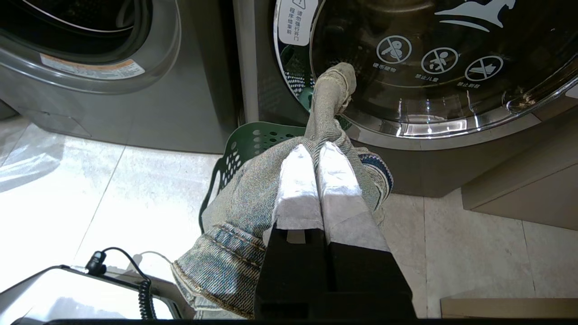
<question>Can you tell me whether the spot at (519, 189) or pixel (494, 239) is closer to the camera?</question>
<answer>The spot at (519, 189), it seems.</answer>
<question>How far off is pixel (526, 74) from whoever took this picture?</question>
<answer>Approximately 48.6 centimeters.</answer>
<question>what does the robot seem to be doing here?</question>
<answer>it seems to be moving a piece of denim clothing between a basket and a washing machine.</answer>
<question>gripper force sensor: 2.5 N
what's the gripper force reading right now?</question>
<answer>2.5 N</answer>
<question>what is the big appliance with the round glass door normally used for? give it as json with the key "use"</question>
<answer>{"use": "washing or drying clothes"}</answer>
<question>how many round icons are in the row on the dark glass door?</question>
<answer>there are three round icons in the row.</answer>
